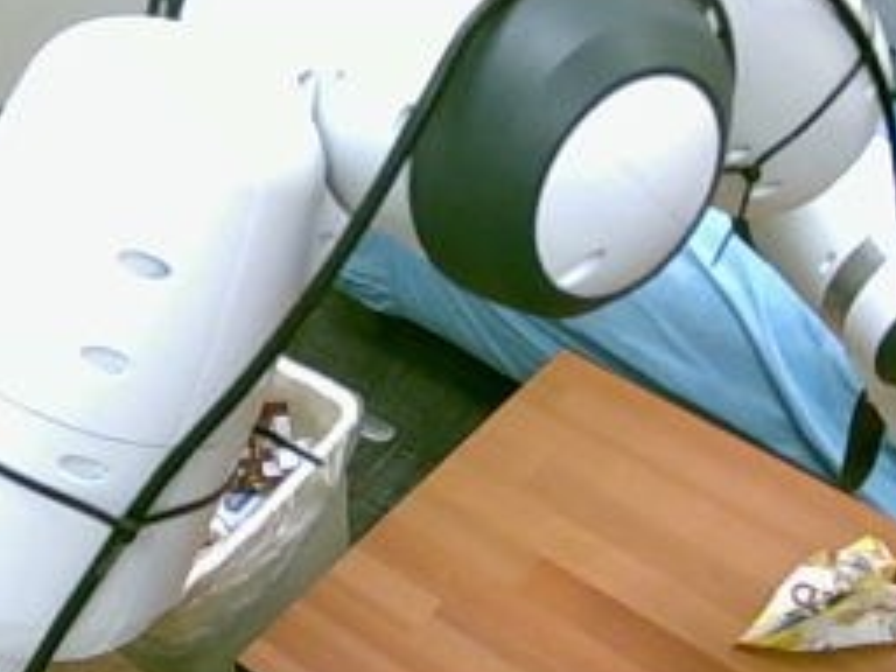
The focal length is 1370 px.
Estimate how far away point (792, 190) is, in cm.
55.4
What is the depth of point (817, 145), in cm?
53.2
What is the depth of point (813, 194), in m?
0.561
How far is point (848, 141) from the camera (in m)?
0.541
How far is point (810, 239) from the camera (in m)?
0.762
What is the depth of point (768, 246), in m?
0.791
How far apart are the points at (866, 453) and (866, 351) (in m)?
0.257
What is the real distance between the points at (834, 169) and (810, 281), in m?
0.223
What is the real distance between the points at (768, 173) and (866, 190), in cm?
23.6
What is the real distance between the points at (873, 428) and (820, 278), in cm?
24.7
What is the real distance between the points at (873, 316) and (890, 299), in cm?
1.4
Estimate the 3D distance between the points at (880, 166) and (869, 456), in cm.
28.8
